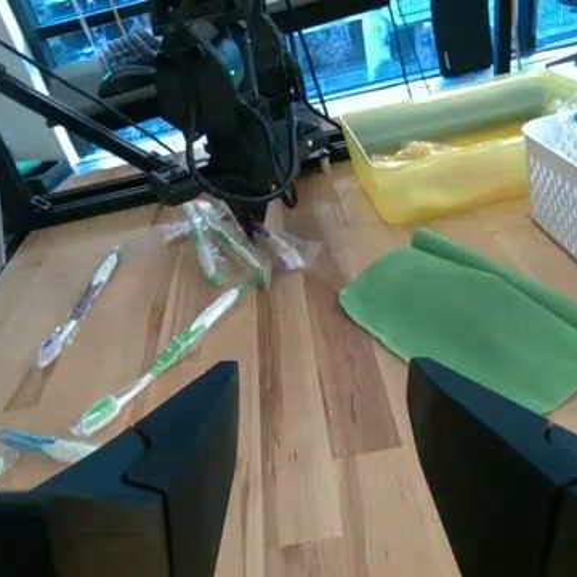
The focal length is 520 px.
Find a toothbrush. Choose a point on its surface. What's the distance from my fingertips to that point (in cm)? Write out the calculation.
Where the fingertips would meet: at (333, 376), depth ~ 10.9 cm
Toothbrush: at (109, 406), depth ~ 38.8 cm
Forward = object depth - fingertip depth = 38.8 - 10.9 = 27.9 cm
Right of the fingertips ~ -14.0 cm
Down from the fingertips ~ 7.0 cm
Straight-line distance = sqrt(forward**2 + right**2 + down**2) = sqrt(27.9**2 + (-14.0)**2 + 7.0**2) = 32.0 cm
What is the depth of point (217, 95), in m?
0.400
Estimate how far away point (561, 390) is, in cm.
31.7
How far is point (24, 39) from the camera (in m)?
3.151
